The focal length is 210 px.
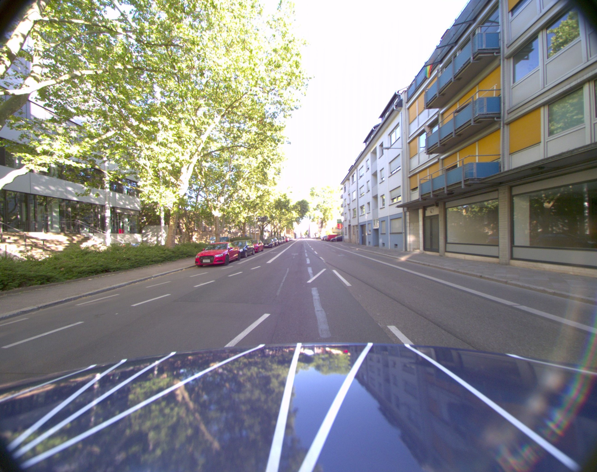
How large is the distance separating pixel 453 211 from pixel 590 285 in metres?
7.40

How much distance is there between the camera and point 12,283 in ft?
20.7

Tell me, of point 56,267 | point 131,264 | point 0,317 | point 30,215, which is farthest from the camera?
point 30,215

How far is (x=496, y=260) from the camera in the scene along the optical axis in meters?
9.49

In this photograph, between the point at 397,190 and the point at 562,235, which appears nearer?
the point at 562,235

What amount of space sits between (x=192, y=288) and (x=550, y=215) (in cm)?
1992

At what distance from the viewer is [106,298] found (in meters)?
6.74

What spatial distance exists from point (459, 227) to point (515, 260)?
4.45 metres

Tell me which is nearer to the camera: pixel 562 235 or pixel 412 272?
pixel 412 272

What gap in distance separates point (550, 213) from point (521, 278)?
9.82 metres

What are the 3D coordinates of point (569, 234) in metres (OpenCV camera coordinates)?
(16.31, -0.25, 12.69)

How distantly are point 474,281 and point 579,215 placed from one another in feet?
39.2

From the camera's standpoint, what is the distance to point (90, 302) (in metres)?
6.29

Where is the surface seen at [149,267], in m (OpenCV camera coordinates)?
(-8.50, 1.66, 11.89)

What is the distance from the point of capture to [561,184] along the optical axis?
705 cm

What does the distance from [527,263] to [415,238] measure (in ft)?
28.6

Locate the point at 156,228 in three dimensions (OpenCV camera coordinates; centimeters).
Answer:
(-2509, -182, 3688)

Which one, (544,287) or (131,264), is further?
(131,264)

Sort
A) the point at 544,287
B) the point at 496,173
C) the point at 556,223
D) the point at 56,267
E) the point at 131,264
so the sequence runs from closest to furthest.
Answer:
the point at 544,287
the point at 56,267
the point at 496,173
the point at 131,264
the point at 556,223

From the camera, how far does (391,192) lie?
20.6 metres

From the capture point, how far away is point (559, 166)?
21.0 feet

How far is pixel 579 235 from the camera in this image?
12688mm

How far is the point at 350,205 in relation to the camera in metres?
38.4
